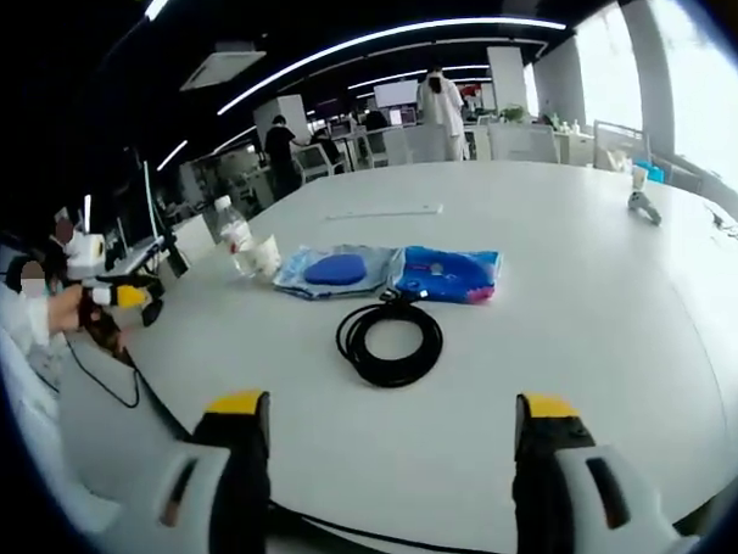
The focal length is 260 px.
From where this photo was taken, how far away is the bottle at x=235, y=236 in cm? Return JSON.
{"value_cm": 44.4}
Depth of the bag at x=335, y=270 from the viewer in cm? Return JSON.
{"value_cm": 41.0}
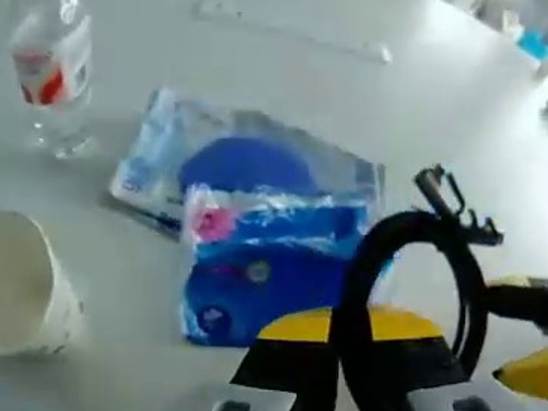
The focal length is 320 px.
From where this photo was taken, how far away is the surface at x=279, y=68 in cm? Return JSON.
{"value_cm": 34.7}
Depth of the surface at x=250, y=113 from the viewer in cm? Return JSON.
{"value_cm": 27.5}
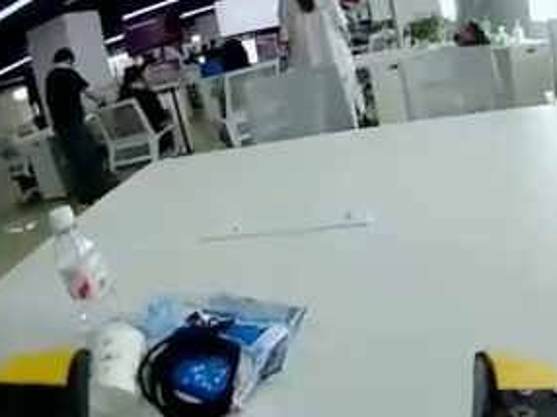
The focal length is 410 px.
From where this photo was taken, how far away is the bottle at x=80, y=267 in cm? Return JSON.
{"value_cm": 45.5}
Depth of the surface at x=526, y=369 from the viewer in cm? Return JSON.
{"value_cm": 8.8}
